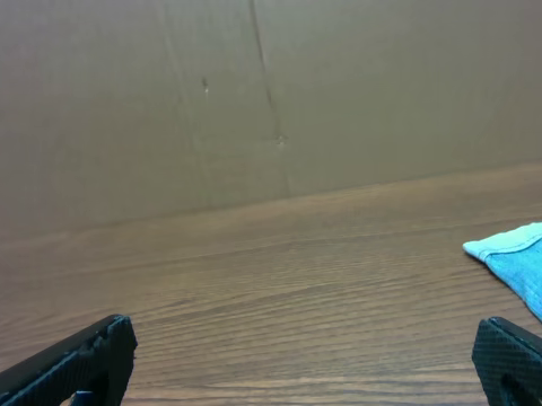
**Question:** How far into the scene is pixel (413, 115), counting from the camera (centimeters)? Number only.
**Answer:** 56.4

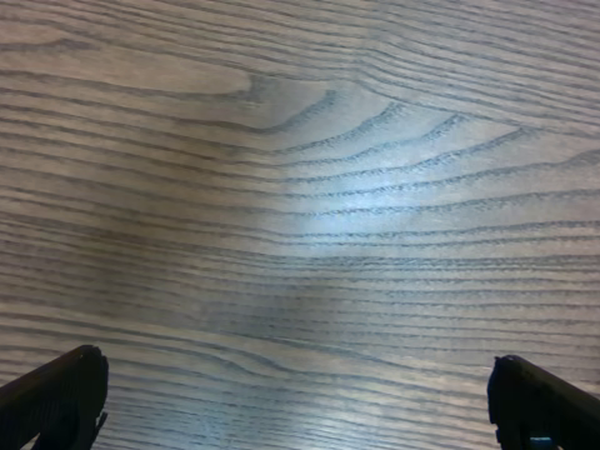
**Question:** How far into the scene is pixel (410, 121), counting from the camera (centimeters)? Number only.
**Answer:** 19.1

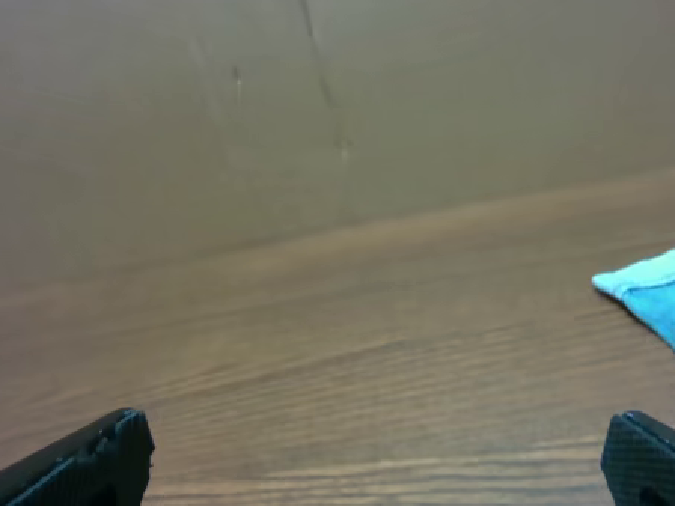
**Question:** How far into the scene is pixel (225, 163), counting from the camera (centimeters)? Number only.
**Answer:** 63.7

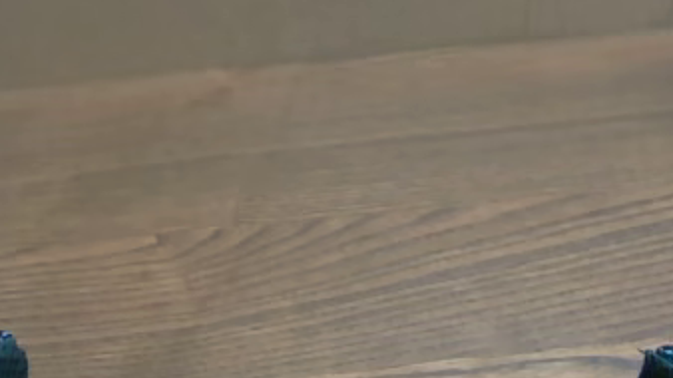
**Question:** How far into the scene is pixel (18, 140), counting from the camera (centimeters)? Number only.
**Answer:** 51.9

